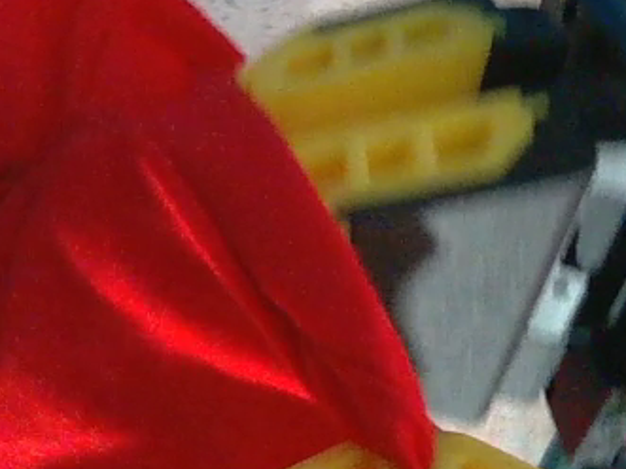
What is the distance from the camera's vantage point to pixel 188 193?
12.0cm

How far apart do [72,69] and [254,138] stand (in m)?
0.117

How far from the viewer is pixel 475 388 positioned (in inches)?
5.11

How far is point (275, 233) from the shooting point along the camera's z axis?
0.108 metres

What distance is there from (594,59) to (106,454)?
115 mm

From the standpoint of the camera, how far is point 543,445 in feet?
1.396

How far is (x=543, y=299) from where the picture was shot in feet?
0.403

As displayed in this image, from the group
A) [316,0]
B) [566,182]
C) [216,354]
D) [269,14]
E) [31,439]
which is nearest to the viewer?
[566,182]

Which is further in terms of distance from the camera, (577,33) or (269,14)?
(269,14)

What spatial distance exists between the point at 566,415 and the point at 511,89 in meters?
0.064

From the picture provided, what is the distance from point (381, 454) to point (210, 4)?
0.242 m

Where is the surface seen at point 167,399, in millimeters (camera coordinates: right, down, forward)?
(-24, 28, 131)

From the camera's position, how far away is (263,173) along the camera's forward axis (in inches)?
4.45

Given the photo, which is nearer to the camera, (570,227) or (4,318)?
(570,227)

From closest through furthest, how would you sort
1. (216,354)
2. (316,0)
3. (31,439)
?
(216,354) → (31,439) → (316,0)

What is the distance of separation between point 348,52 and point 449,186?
0.162 feet

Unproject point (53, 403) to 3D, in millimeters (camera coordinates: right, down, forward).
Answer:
(-46, 30, 141)

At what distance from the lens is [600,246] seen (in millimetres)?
119

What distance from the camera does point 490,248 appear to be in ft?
0.354

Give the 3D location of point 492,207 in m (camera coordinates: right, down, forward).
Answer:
(0.026, -0.004, 0.103)

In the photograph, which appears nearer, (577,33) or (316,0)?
(577,33)

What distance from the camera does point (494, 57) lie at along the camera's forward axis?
5.29 inches

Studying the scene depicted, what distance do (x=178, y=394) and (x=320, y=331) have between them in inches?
1.59
